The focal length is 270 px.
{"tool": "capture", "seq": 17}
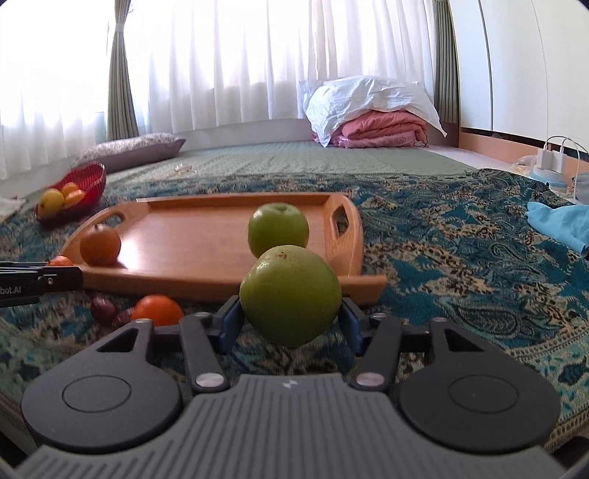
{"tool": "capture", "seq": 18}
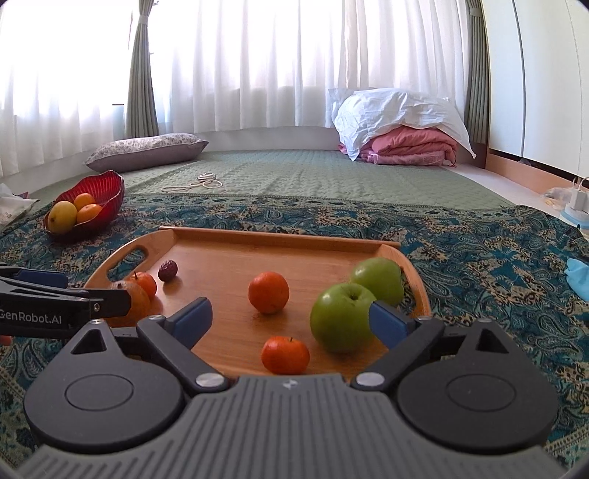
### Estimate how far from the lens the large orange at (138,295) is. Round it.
approximately 22 cm

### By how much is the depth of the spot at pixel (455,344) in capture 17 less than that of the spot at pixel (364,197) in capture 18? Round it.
62 cm

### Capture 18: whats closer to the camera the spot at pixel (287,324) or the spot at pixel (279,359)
the spot at pixel (279,359)

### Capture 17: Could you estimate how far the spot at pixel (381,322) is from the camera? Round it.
approximately 9 cm

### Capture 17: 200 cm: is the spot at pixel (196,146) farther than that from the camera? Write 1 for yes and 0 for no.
0

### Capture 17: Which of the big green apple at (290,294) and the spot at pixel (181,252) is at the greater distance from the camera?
the spot at pixel (181,252)

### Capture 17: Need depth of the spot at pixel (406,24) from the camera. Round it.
approximately 130 cm

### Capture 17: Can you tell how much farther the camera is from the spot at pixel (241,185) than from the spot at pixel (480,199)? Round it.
approximately 14 cm

